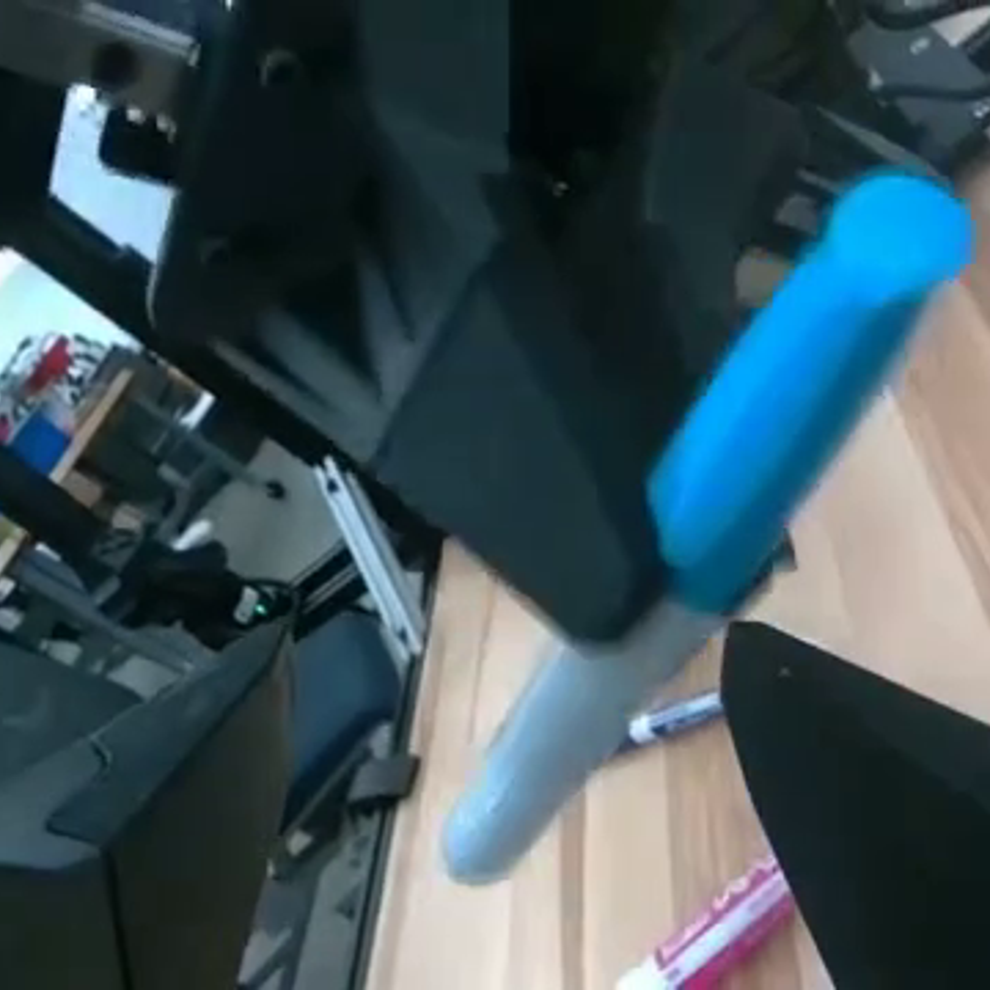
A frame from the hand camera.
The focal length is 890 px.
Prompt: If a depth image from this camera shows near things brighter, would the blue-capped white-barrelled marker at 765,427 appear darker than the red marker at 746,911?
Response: no

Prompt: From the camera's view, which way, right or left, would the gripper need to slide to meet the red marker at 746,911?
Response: right

